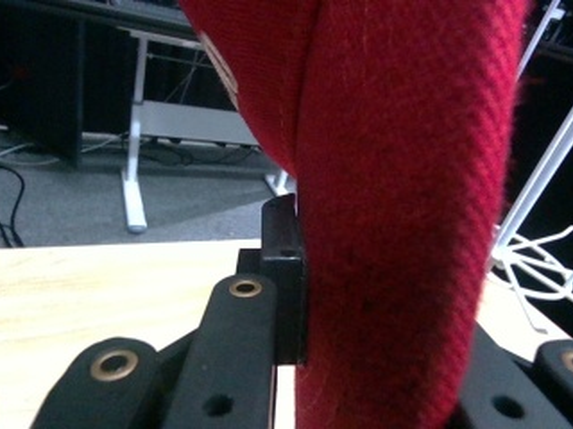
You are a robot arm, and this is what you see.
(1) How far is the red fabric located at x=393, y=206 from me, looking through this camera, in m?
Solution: about 0.057 m
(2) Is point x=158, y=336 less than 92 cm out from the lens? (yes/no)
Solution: yes
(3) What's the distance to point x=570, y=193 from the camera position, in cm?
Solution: about 125.8 cm
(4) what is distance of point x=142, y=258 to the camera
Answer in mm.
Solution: about 475 mm
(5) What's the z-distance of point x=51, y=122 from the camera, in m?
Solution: about 1.455 m
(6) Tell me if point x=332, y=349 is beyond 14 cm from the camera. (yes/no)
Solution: no
